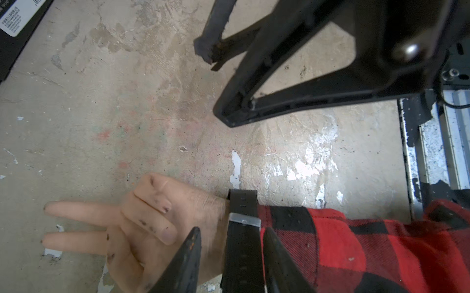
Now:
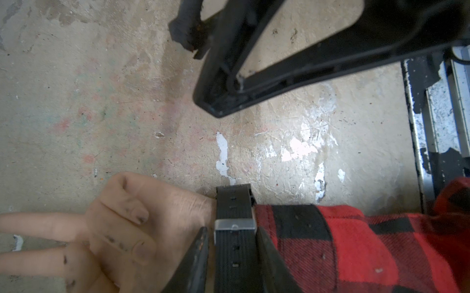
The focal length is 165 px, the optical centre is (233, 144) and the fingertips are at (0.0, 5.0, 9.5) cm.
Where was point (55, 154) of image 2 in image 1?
[96, 159]
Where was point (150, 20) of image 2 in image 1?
[182, 52]
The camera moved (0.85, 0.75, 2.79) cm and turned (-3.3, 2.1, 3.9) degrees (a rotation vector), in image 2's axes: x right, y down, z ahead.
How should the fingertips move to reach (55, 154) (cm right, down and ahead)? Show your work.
In image 1: (96, 159)
Lens distortion: small
Corrected for the turn = (96, 159) rotated by (3.3, -2.1, -3.9) degrees = (87, 160)
Parallax in x = 87 - 55 = 32 px
Pixels from centre = 87 - 233 = -146 px
Depth = (focal length * move right - pixels from centre * move ahead) / parallax = (165 * 0.85 - (-146) * 2.79) / 32 = (140.25 - (-407.34)) / 32 = 547.59 / 32 = 17.1 cm
Right of the camera = (x - centre x) * depth / focal length = (55 - 233) * 17.1 / 165 = -18.4 cm
Down from the camera = (y - centre y) * depth / focal length = (154 - 144) * 17.1 / 165 = 1.0 cm
From the fingertips = (right, down, depth) - fingertips = (-18.4, 1.0, 17.1) - (0.0, 5.0, 9.5) = (-18.4, -4.0, 7.6) cm
Would closing now pinch that exact spot? no
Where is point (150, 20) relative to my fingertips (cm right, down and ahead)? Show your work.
In image 1: (182, 52)
Lens distortion: small
Corrected for the turn = (182, 52) rotated by (3.3, -2.1, -3.9) degrees = (167, 42)
Parallax in y = 42 - 20 = 22 px
Pixels from centre = 42 - 144 = -102 px
Depth = (focal length * move down - pixels from centre * move ahead) / parallax = (165 * 0.75 - (-102) * 2.79) / 22 = (123.75 - (-284.58)) / 22 = 408.33 / 22 = 18.6 cm
Right of the camera: about -9.3 cm
Down from the camera: about -13.1 cm
From the fingertips = (right, down, depth) - fingertips = (-9.3, -13.1, 18.6) - (0.0, 5.0, 9.5) = (-9.3, -18.1, 9.1) cm
Would closing now pinch that exact spot? no
